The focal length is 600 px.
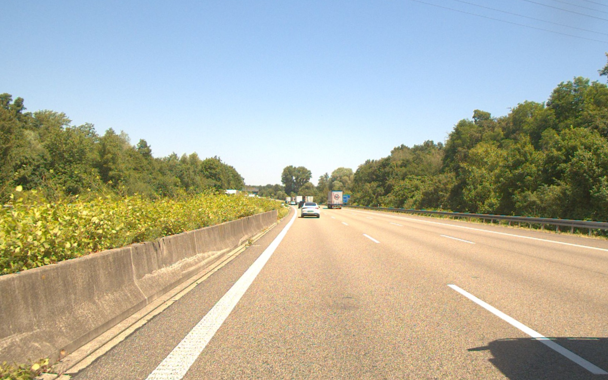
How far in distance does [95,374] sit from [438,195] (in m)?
75.5

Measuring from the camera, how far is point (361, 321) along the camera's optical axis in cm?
777

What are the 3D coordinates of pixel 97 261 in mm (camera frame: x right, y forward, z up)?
(-2528, 7499, -833)

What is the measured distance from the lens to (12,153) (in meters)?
52.6

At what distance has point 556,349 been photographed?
6311 mm

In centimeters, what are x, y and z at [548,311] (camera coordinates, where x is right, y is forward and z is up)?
(350, 851, -166)

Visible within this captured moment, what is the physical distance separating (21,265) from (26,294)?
40 centimetres

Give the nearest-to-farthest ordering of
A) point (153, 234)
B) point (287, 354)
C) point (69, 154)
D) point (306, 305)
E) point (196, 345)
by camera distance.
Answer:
point (287, 354), point (196, 345), point (306, 305), point (153, 234), point (69, 154)

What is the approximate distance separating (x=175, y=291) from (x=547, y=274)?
787cm

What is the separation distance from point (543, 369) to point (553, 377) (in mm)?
303

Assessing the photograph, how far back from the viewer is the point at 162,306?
30.0 feet

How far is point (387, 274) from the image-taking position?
1292 centimetres

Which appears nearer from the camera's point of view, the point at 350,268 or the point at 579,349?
the point at 579,349

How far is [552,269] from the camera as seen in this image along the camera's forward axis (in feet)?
45.4

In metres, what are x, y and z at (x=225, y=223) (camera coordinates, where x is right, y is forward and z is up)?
(-2.53, 19.67, -1.02)

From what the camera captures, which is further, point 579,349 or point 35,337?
point 579,349

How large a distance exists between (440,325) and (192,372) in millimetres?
3326

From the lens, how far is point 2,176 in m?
51.1

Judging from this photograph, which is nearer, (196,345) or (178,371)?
(178,371)

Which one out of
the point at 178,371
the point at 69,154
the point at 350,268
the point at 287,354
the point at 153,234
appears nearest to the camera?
the point at 178,371

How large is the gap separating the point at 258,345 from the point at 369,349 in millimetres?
1208

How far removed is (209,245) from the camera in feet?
50.9

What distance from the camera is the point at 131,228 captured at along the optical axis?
30.0ft
